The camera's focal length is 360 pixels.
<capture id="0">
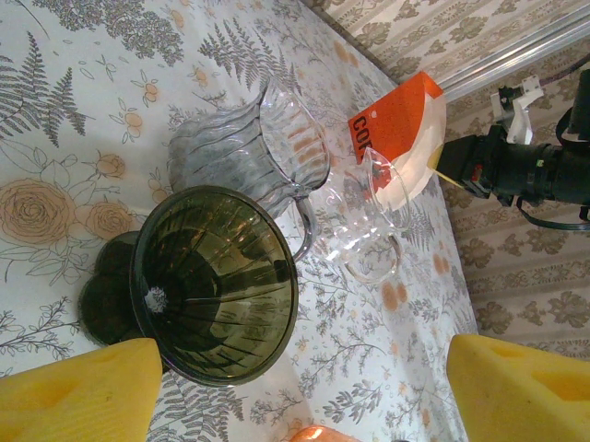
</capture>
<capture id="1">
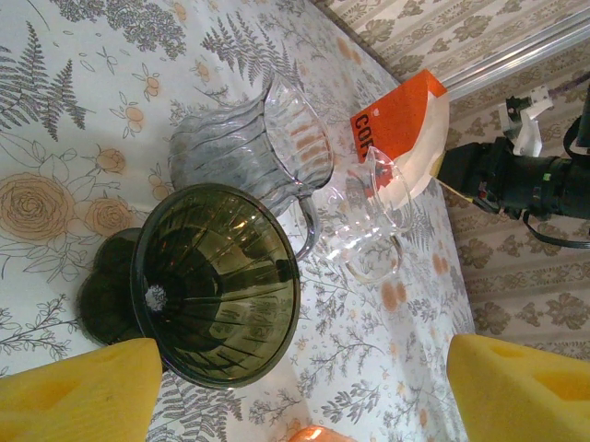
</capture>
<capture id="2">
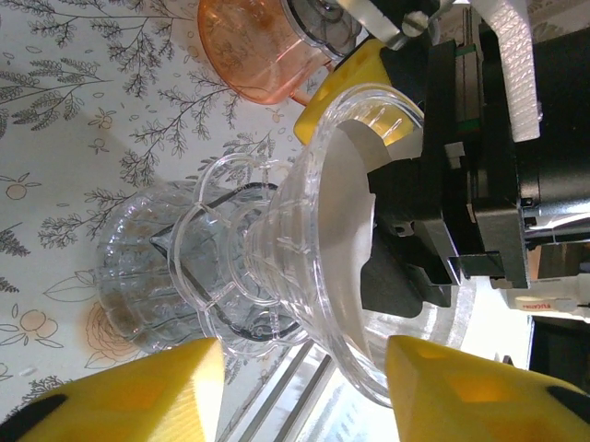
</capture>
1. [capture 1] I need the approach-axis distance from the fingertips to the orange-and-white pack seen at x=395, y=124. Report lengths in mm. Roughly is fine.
approx. 416 mm
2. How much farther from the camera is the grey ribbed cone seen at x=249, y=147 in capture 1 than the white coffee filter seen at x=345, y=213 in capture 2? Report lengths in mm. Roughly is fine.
126 mm
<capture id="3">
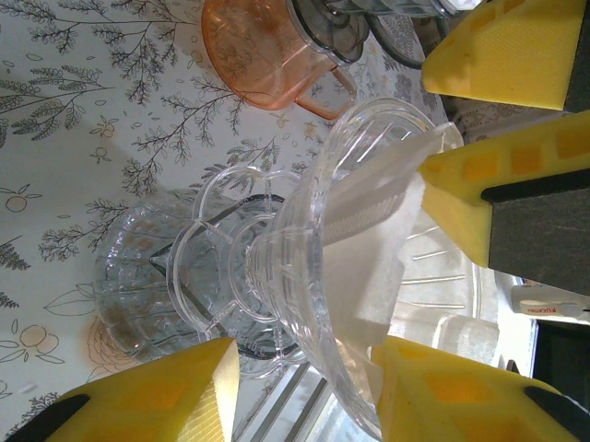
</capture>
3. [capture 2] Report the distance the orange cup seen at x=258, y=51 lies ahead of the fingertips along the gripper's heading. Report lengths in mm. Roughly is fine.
approx. 287 mm
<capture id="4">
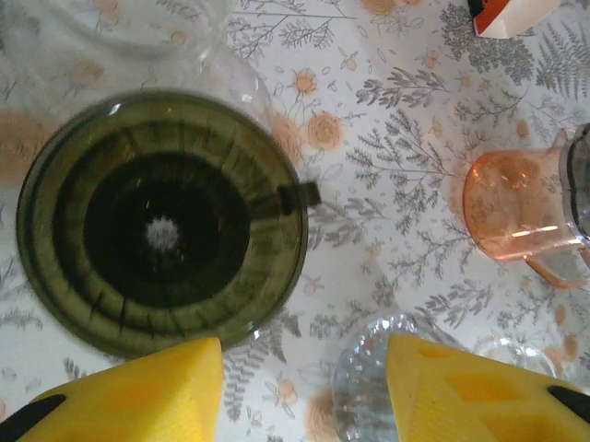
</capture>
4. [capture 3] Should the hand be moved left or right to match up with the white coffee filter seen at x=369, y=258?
right
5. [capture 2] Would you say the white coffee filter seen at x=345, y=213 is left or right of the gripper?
right
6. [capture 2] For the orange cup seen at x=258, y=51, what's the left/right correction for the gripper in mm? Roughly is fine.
left 39 mm
